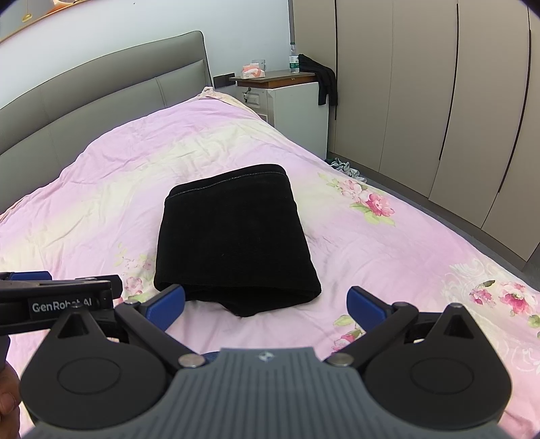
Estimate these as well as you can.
Input: Please tell me the depth of the point at [324, 85] as seen from the camera. Round it.
Output: Roughly 1.6 meters.
Input: Could you estimate how much farther the point at [464, 190] is from the camera than the point at [291, 172]? Round it.
Output: Roughly 0.5 meters.
Input: At what distance from the camera does the point at [347, 98] appear? Round it.
Output: Roughly 1.6 meters.
